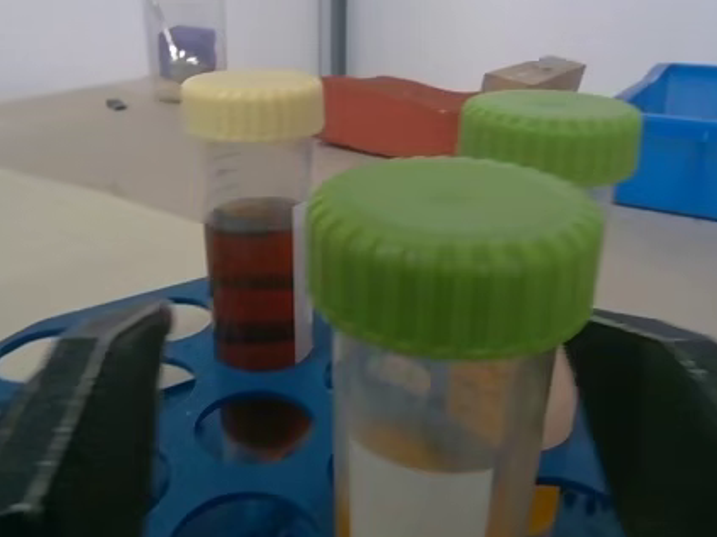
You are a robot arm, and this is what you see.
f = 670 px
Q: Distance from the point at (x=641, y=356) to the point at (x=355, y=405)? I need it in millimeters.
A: ~35 millimeters
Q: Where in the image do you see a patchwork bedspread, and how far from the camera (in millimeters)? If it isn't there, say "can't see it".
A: can't see it
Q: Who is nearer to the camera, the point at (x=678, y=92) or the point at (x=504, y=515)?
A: The point at (x=504, y=515)
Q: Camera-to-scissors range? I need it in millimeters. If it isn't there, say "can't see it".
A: can't see it
